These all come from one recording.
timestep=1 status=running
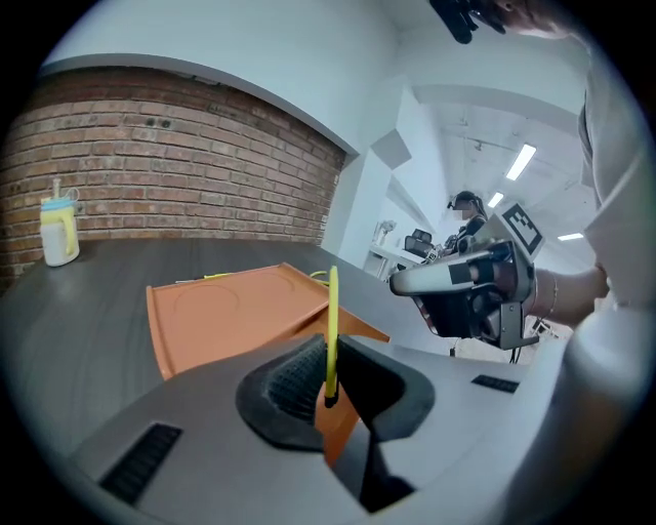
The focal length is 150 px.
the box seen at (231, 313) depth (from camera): 16.2 cm.
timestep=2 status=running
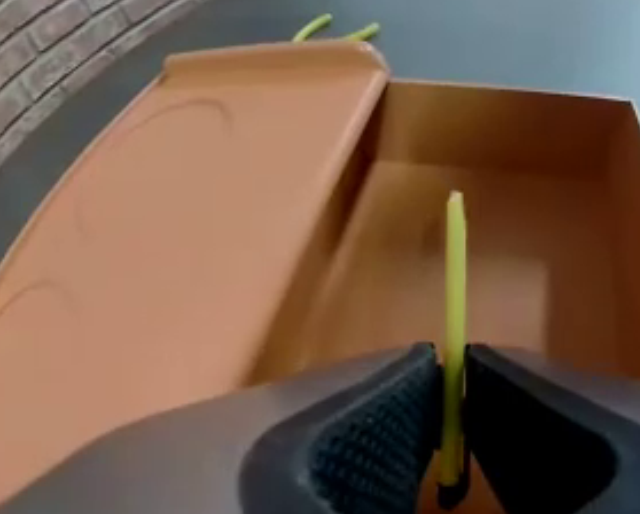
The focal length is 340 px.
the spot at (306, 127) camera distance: 12.8 cm.
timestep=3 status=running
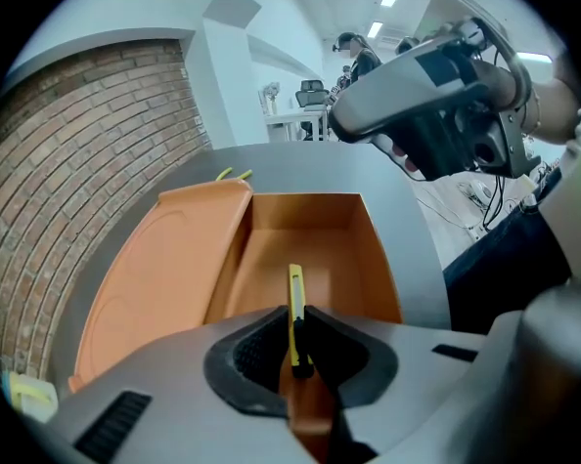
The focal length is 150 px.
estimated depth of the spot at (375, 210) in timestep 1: 123.4 cm.
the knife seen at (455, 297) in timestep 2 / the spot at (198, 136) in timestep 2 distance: 12.2 cm.
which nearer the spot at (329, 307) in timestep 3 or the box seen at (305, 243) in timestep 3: The spot at (329, 307) in timestep 3.
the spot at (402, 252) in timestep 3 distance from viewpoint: 15.1 cm.
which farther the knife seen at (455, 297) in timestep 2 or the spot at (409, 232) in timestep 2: The spot at (409, 232) in timestep 2.
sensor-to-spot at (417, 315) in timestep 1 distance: 42.7 cm.
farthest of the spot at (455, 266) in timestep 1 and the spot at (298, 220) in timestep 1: The spot at (298, 220) in timestep 1.
